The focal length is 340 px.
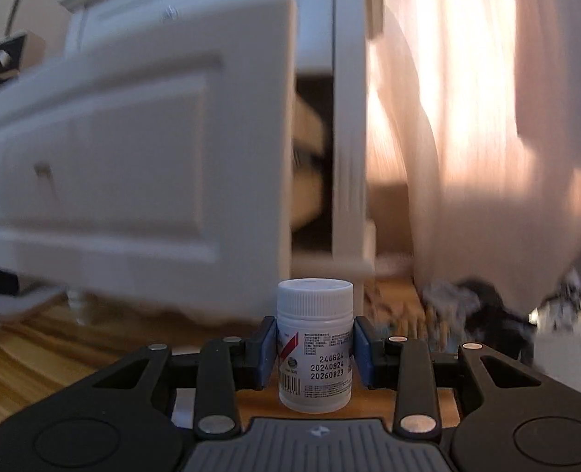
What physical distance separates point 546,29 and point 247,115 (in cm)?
91.4

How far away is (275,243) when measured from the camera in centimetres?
18.5

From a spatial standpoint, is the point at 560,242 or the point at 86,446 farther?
the point at 560,242

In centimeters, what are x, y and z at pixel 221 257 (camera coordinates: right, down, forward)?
(-4.0, 1.2, 19.4)

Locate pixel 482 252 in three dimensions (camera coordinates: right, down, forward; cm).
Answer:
(46.9, 3.8, 74.5)

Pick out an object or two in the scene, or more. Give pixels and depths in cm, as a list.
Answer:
- wooden floor (39, 361): 35.8 cm
- small white bottle (315, 350): 12.0 cm

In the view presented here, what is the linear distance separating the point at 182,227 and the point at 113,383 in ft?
0.440

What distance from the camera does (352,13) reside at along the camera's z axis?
0.315 meters

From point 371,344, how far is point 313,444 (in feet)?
0.200

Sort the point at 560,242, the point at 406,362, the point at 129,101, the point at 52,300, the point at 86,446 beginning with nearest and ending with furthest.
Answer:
the point at 86,446 → the point at 406,362 → the point at 129,101 → the point at 52,300 → the point at 560,242

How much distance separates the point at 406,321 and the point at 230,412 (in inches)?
15.68

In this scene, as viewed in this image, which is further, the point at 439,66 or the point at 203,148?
the point at 439,66

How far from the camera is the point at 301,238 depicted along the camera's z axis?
368 millimetres

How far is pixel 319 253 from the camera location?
1.187 ft

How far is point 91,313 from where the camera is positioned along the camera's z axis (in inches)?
19.53

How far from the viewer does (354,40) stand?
320mm

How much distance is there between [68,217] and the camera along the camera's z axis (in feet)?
0.734

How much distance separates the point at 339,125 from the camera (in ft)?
1.104
